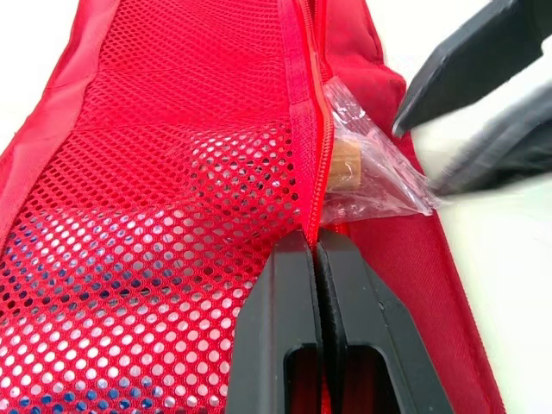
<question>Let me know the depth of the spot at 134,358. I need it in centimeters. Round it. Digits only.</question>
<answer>9</answer>
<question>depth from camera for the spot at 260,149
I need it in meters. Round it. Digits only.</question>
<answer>0.12</answer>
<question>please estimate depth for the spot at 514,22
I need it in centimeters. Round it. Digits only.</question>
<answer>11</answer>
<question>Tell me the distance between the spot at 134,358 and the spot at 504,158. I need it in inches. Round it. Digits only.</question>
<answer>5</answer>
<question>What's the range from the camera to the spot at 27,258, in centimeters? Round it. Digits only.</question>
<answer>12</answer>
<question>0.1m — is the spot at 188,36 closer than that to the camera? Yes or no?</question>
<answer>no</answer>
